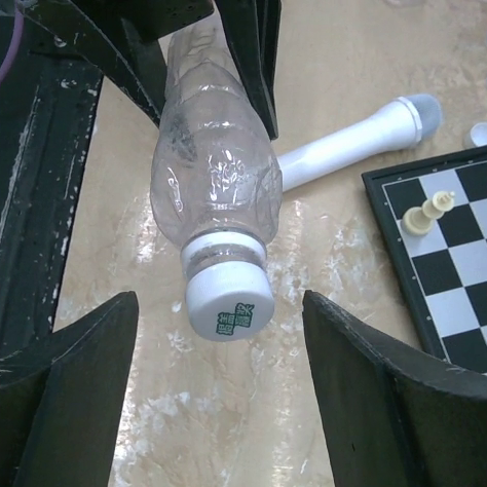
1. To make the bottle at pixel column 216, row 175 as far from the camera as the white microphone, which way would the bottle at pixel column 216, row 175 need to move, away from the camera or toward the camera?
away from the camera
2. Which side of the bottle at pixel column 216, row 175, right or left in the camera view, faces away from the white microphone?
left
3. If the image is split into two equal columns numbered 0 and 1 from the right, which holds the white cap at pixel column 485, row 134, column 1 or column 0?
column 0
4. Would a robot that believes the white microphone is further right than the white cap at pixel column 485, row 134 in this view be mistaken?
yes
5. If the two objects were slid sideways until they lined up along the camera's line of sight, which would be blocked from view, the bottle at pixel column 216, row 175 or the white microphone?
the white microphone
